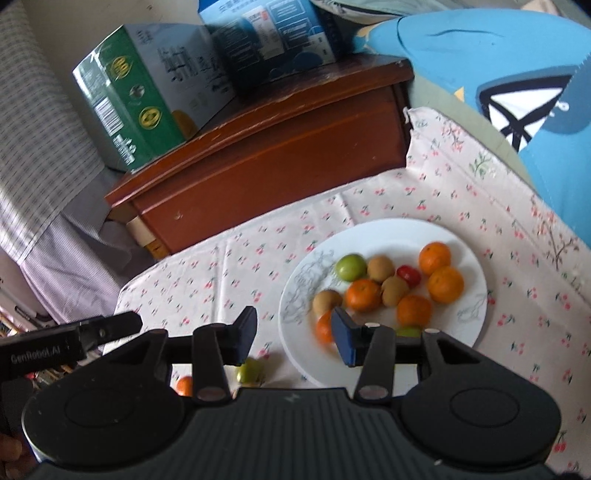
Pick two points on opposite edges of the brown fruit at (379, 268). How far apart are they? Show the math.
True span ≈ 2.7 cm
Edges: (368, 276), (391, 260)
Span in pixels = √((391 − 368)² + (276 − 260)²) = 28 px
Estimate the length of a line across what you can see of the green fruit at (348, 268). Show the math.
True span ≈ 3.1 cm
Edges: (336, 274), (365, 261)
Span in pixels = √((365 − 336)² + (274 − 261)²) = 32 px
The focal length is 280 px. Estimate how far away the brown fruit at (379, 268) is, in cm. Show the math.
Distance from the camera = focal length × true span ÷ span in pixels = 280 × 2.7 ÷ 28 = 27.0 cm
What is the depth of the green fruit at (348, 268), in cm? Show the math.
Distance from the camera = focal length × true span ÷ span in pixels = 280 × 3.1 ÷ 32 = 27.1 cm
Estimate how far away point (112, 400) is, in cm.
4.6
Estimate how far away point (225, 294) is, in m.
0.347
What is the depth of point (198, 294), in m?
0.369
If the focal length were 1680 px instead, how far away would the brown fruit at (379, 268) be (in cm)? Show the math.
Distance from the camera = focal length × true span ÷ span in pixels = 1680 × 2.7 ÷ 28 = 162.0 cm
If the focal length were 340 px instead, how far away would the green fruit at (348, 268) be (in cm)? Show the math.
Distance from the camera = focal length × true span ÷ span in pixels = 340 × 3.1 ÷ 32 = 32.9 cm
